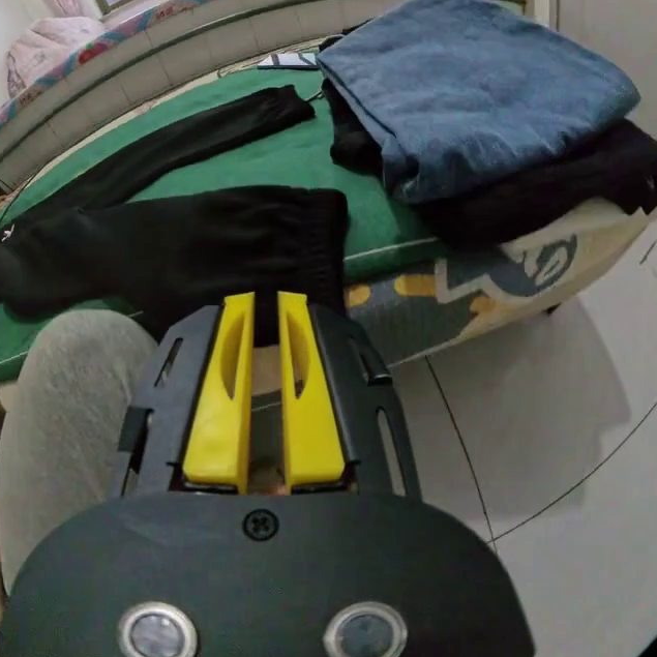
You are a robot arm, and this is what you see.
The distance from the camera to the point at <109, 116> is 110.0 cm.
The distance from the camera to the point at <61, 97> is 83.4 cm.
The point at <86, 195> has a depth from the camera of 47.8 cm.
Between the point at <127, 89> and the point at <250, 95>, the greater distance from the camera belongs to the point at <127, 89>.
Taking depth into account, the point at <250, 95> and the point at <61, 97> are 156.6 cm apart.
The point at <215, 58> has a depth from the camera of 110.7 cm.
